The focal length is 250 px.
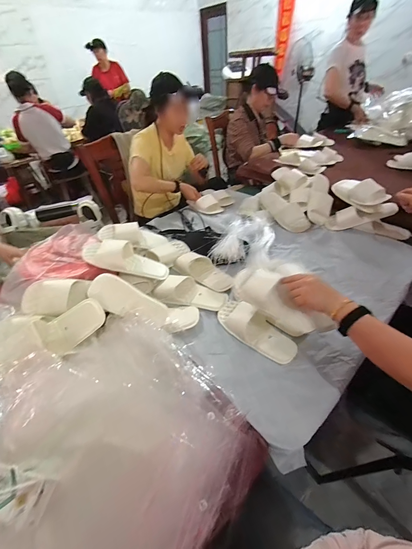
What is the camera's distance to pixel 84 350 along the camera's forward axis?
1.888 ft

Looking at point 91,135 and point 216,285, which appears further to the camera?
point 91,135

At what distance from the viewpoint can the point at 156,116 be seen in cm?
116.3

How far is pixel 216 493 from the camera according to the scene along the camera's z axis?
0.426 m

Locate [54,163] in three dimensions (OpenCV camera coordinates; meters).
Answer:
(-1.200, -0.882, 2.017)

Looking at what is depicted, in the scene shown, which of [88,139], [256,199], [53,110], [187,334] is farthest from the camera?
[88,139]

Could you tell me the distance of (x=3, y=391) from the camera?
1.698ft

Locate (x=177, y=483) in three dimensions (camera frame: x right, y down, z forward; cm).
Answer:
(-4.9, 35.6, 43.1)

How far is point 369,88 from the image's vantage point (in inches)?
65.96

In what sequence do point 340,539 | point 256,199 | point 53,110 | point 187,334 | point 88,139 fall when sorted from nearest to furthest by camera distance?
point 340,539
point 187,334
point 256,199
point 53,110
point 88,139

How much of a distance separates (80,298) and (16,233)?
0.755 m

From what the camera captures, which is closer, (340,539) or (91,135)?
(340,539)

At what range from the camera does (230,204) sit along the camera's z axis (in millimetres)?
1197

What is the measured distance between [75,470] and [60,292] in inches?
16.57

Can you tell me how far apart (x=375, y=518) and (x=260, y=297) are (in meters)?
0.872

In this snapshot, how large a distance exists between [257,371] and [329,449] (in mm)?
629

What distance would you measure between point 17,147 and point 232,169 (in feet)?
6.041

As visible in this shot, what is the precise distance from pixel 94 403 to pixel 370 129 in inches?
68.94

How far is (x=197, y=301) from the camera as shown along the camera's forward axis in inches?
30.48

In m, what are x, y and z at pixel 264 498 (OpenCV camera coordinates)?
(0.117, 0.443, 0.503)

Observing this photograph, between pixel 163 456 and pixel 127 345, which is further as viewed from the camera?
pixel 127 345

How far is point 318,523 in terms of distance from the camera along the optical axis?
1.562 ft

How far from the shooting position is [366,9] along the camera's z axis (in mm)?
1349
